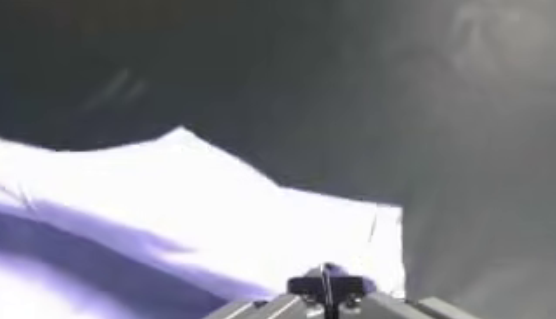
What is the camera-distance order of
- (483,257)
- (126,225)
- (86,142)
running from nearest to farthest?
(126,225) < (483,257) < (86,142)

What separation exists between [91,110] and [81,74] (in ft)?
0.13

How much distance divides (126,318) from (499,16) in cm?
36.4

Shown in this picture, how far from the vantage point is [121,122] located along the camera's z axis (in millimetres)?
369

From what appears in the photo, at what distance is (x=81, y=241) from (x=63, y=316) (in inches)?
1.65

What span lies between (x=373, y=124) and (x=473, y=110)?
0.232 ft

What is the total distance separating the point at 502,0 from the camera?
0.47m

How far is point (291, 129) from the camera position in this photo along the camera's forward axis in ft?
1.20

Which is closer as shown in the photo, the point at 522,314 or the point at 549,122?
the point at 522,314

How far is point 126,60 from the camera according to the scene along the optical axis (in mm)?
413

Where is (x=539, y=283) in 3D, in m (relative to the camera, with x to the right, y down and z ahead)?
(0.135, 0.064, 0.294)

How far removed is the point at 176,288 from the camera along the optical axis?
0.29 metres

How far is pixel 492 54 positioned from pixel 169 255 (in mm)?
291

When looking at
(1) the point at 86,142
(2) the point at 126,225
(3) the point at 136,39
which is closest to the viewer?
(2) the point at 126,225

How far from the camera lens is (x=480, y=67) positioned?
41.2 cm

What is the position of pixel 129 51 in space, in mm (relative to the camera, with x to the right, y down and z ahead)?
(-107, -79, 419)

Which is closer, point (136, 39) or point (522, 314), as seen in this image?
point (522, 314)

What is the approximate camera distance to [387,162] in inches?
13.71

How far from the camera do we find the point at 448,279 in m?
0.29

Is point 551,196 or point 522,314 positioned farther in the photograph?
point 551,196

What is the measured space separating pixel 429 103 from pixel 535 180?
8.5 cm

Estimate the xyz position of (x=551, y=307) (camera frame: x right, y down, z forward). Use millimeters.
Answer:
(138, 74, 284)

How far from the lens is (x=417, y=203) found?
32.7cm
